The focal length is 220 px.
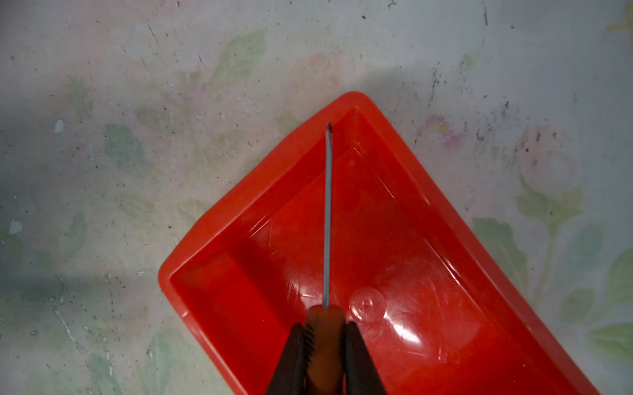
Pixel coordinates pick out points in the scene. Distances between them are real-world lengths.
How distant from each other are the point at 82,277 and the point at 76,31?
0.20 metres

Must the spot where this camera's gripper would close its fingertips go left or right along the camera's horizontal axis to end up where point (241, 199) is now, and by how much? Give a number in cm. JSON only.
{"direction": "left", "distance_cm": 3.6}

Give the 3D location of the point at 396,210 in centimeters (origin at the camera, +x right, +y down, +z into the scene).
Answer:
(5.4, 0.6, 15.5)

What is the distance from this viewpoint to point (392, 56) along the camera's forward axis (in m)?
0.16

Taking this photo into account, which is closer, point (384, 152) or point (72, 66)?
point (384, 152)

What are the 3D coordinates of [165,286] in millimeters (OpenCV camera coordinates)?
(-76, 39, 109)

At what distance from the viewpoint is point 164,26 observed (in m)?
0.18

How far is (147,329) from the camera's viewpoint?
0.595 ft

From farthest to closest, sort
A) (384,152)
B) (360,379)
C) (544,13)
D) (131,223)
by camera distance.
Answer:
(131,223) → (544,13) → (384,152) → (360,379)

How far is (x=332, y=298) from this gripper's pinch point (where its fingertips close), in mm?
69

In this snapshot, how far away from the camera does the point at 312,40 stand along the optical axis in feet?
0.54

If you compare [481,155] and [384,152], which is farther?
[481,155]

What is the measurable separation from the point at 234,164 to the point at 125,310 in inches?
5.79

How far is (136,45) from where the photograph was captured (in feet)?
0.60

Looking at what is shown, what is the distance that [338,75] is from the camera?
161 millimetres

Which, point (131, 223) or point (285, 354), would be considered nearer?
point (285, 354)

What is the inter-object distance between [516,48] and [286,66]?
0.15 m

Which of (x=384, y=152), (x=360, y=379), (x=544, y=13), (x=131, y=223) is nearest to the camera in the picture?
(x=360, y=379)

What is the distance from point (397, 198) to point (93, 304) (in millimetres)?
262

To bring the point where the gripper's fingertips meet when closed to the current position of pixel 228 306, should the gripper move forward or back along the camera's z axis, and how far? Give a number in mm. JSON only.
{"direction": "forward", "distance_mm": 37}

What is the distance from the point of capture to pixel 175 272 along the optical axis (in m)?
0.11

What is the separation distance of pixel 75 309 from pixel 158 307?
81mm

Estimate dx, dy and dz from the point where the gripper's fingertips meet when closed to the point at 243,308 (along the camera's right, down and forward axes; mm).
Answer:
(-47, 12, 46)

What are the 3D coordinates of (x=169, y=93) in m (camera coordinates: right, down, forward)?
(-0.121, -0.081, 0.178)

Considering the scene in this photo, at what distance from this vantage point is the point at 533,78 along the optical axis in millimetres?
145

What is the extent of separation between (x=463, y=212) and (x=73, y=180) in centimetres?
31.1

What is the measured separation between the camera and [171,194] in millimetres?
178
